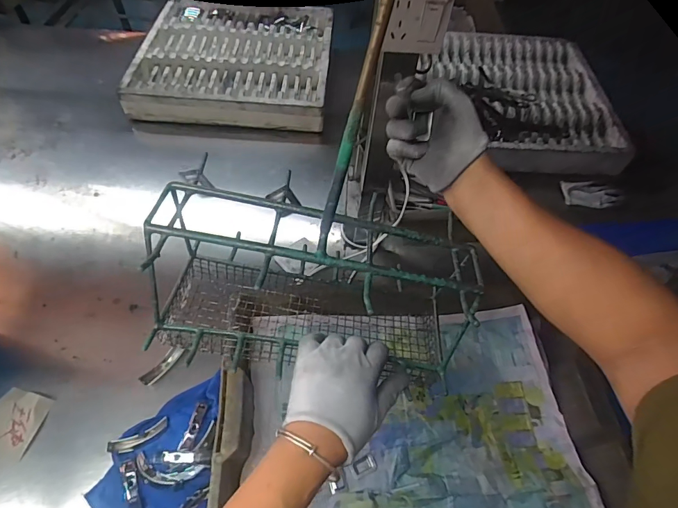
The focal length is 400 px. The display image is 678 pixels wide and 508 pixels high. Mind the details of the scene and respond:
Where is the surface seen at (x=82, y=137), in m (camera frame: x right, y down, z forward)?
(-0.676, -0.308, 1.043)

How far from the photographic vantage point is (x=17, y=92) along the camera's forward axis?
3.582 feet

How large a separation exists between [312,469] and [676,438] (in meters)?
0.246

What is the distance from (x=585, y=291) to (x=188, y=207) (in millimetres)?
753

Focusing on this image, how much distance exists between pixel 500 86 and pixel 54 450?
1.304m

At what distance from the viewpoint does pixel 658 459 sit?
24.5 centimetres

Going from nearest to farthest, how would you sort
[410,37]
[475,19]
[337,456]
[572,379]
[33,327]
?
[337,456], [410,37], [572,379], [33,327], [475,19]

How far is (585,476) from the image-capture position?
1.972 ft

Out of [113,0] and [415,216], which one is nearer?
[415,216]

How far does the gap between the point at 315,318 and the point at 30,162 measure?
3.079ft

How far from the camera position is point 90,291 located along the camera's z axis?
80.6 cm

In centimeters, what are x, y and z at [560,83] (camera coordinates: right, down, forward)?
(62.4, -48.1, 111.7)

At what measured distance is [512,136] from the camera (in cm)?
103.8

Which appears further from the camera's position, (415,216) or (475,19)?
(475,19)

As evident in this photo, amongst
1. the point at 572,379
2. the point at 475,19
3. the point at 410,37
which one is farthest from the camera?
the point at 475,19

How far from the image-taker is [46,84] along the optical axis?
1.113 meters

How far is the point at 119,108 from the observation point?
1087 millimetres

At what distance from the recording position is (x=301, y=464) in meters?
0.317

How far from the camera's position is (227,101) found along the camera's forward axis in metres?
1.013

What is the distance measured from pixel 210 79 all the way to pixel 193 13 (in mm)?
325

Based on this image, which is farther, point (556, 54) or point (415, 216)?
point (556, 54)

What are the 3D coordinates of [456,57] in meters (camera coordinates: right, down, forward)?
(0.355, -0.592, 1.194)

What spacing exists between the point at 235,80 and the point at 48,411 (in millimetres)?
897
